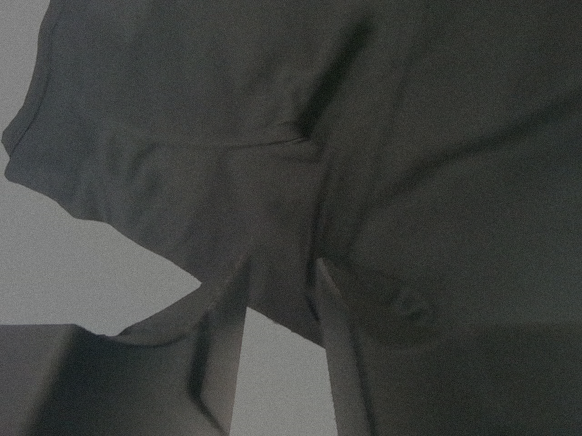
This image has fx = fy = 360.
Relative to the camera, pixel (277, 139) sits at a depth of 19 cm.
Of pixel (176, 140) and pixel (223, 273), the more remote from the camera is pixel (176, 140).
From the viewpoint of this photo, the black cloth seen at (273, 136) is 19 cm away.
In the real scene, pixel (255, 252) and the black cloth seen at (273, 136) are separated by 6 cm, point to point.
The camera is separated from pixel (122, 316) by 23 cm.
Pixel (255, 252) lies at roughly 19 cm from the camera.
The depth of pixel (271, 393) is 19 cm.
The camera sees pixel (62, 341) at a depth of 3 cm.
